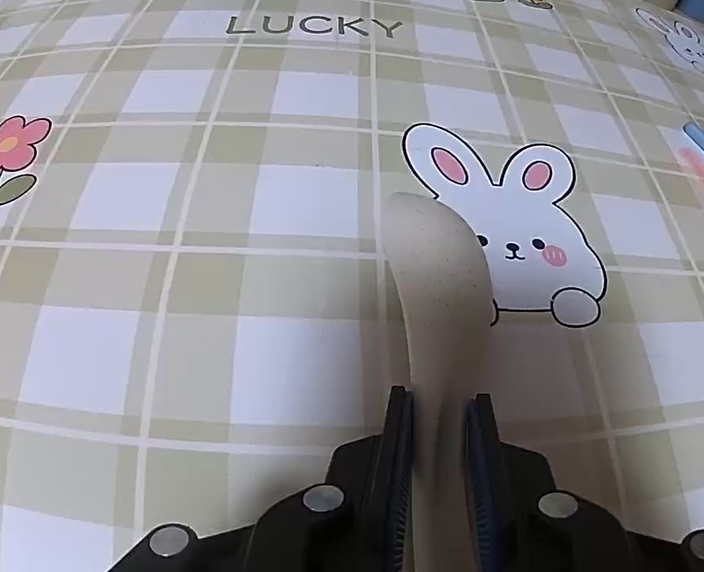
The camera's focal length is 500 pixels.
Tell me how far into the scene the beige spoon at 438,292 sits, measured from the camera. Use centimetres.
14.0 centimetres.
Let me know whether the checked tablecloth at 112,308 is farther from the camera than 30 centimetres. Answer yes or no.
No.
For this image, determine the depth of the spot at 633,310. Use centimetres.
15.7 centimetres.
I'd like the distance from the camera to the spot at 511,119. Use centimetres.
20.8 centimetres.
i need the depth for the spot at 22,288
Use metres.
0.140 metres.
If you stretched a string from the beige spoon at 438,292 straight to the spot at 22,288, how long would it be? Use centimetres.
13.4 centimetres.
